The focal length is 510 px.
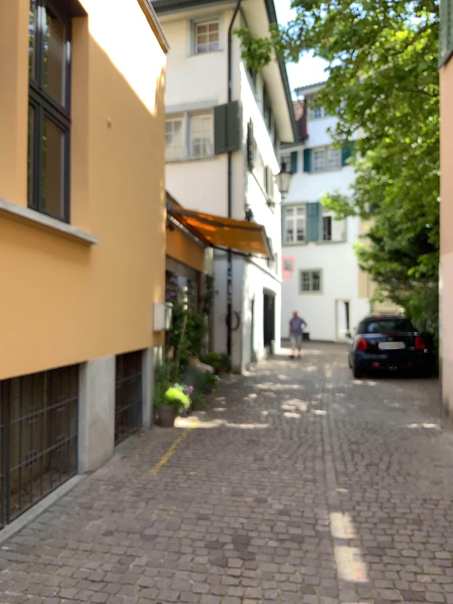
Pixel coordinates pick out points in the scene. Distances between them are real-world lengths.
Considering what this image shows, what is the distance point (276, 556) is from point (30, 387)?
201 cm

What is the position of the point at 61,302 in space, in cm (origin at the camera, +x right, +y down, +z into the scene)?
(-129, 1, 394)

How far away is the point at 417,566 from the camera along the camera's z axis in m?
2.91

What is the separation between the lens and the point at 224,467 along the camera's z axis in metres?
4.66

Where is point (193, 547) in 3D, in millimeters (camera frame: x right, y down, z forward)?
(-206, 1497, 3078)

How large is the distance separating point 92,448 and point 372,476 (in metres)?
2.49

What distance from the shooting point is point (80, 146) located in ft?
14.9

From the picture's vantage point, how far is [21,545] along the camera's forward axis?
3082 mm

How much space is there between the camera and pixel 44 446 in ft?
12.9

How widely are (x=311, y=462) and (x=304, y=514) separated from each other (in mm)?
1269

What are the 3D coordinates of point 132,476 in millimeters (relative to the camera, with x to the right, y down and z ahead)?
(-814, 1505, 4336)

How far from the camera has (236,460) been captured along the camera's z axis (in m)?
4.89

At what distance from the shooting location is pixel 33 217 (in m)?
3.44

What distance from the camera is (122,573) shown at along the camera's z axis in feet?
9.09

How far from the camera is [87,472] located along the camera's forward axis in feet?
14.5

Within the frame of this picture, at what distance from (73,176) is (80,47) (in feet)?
3.82
